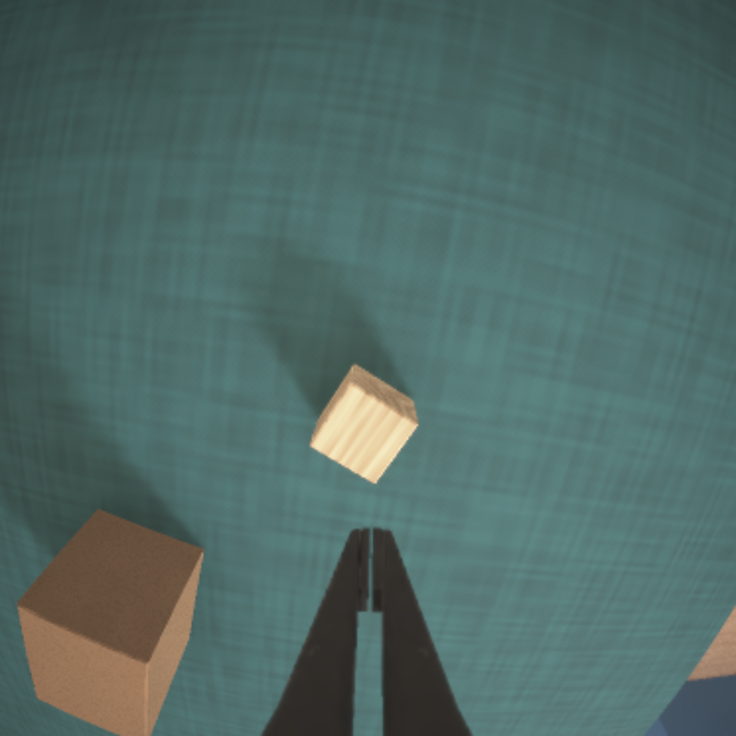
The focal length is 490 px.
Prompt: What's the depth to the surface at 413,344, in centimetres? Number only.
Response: 19

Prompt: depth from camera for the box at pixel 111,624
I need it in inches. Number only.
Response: 6

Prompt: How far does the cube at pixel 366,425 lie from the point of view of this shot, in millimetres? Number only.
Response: 166

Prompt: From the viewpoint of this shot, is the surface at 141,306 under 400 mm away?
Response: yes

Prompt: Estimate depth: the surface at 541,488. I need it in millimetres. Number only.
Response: 200

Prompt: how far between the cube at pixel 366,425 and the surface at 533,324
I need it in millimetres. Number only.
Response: 77

